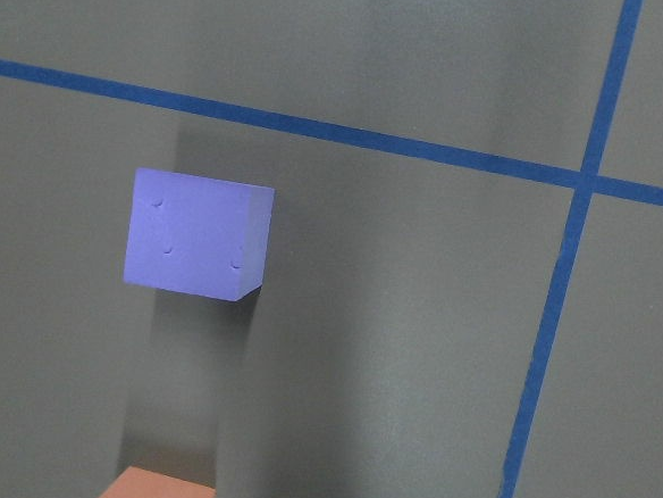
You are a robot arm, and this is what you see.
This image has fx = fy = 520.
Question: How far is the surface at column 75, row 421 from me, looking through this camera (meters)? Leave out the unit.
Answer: 0.347

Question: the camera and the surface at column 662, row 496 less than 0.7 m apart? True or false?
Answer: True

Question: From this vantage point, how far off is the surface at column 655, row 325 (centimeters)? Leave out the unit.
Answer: 30.9

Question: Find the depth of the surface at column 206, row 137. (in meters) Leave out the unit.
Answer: 0.322

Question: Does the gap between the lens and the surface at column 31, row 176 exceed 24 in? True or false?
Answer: False

